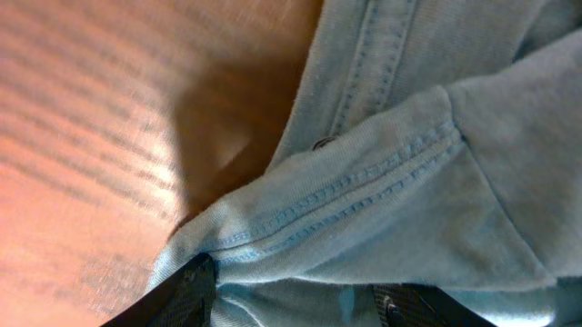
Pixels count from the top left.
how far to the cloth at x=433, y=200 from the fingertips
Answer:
4.8 cm
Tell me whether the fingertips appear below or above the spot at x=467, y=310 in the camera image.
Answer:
above
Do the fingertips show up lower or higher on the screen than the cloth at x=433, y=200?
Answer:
lower
